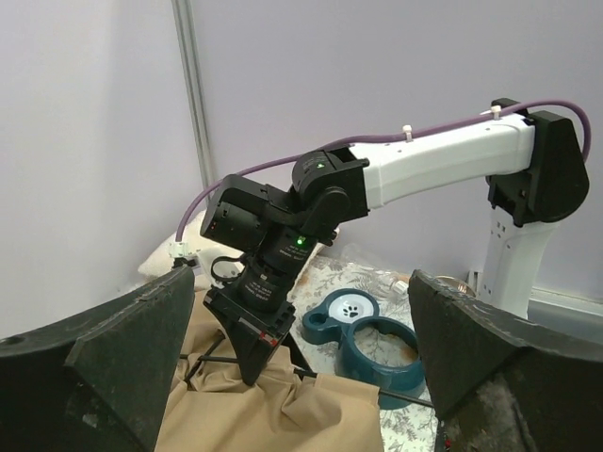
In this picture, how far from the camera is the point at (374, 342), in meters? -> About 0.706 meters.
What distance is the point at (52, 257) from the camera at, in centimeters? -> About 68.8 centimeters.
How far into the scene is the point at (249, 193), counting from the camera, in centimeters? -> About 35.6 centimeters.
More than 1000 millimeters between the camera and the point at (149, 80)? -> No.
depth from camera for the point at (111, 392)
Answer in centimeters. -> About 8.6 centimeters.
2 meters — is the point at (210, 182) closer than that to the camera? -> Yes.
